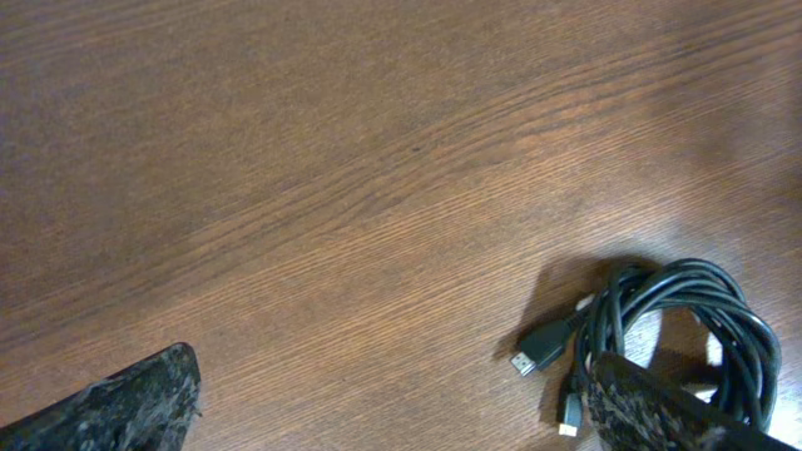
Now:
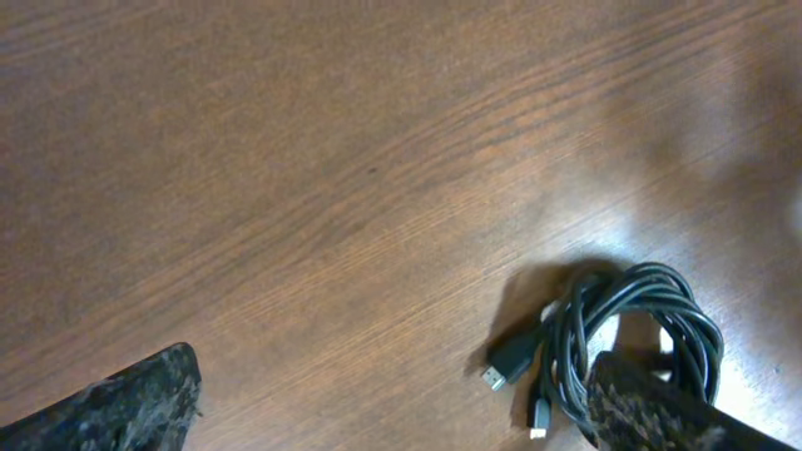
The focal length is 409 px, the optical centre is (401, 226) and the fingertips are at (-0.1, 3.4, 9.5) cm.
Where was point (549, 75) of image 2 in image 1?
[594, 74]
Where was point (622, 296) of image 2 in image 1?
[662, 287]
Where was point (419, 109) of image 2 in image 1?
[464, 96]
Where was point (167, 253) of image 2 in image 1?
[222, 207]
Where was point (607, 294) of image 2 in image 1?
[647, 284]
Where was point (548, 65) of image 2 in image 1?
[593, 64]
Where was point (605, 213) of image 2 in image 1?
[648, 210]
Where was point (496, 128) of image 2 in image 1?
[539, 119]
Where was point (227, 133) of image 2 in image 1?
[287, 105]
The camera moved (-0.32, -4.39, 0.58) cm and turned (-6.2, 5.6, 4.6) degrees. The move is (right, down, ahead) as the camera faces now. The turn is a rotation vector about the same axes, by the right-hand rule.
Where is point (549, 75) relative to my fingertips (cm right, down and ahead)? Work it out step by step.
Same point in image 1: (594, 74)
Lens distortion: small
Without the rotation = (594, 74) rotated by (6.2, -5.6, -4.6) degrees = (541, 15)
Parallax in y = 15 − 75 = -60 px
Pixels from centre = 15 − 226 = -211 px
Depth = (focal length × move down − pixels from centre × move ahead) ÷ parallax = (409 × (-4.39) − (-211) × 0.58) ÷ (-60) = (-1795.51 − (-122.38)) ÷ (-60) = -1673.13 ÷ (-60) = 27.9 cm
Right of the camera = (x − centre x) × depth ÷ focal length = (549 − 401) × 27.9 ÷ 409 = 10.1 cm
Down from the camera = (y − centre y) × depth ÷ focal length = (75 − 226) × 27.9 ÷ 409 = -10.3 cm
From the fingertips = (right, down, depth) − fingertips = (10.1, -10.3, 27.9) − (-0.1, 3.4, 9.5) = (10.2, -13.7, 18.4) cm
Would the fingertips close on that exact spot? no
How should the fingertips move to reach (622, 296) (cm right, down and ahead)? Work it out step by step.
Same point in image 1: (662, 287)
Lens distortion: small
Without the rotation = (662, 287) rotated by (6.2, -5.6, -4.6) degrees = (609, 222)
Parallax in y = 222 − 296 = -74 px
Pixels from centre = 222 − 226 = -4 px
Depth = (focal length × move down − pixels from centre × move ahead) ÷ parallax = (409 × (-4.39) − (-4) × 0.58) ÷ (-74) = (-1795.51 − (-2.32)) ÷ (-74) = -1793.19 ÷ (-74) = 24.2 cm
Right of the camera = (x − centre x) × depth ÷ focal length = (622 − 401) × 24.2 ÷ 409 = 13.1 cm
Down from the camera = (y − centre y) × depth ÷ focal length = (296 − 226) × 24.2 ÷ 409 = 4.1 cm
From the fingertips = (right, down, depth) − fingertips = (13.1, 4.1, 24.2) − (-0.1, 3.4, 9.5) = (13.2, 0.7, 14.7) cm
Would the fingertips close on that exact spot? no
